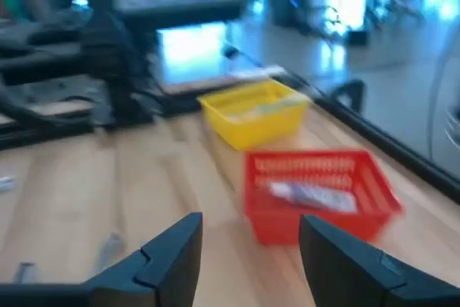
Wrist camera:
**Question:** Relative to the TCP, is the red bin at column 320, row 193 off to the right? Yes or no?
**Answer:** yes

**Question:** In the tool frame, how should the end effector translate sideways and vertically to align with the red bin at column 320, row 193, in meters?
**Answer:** right 0.101 m / down 0.099 m

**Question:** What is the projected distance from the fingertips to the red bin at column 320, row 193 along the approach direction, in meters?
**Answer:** 0.242 m

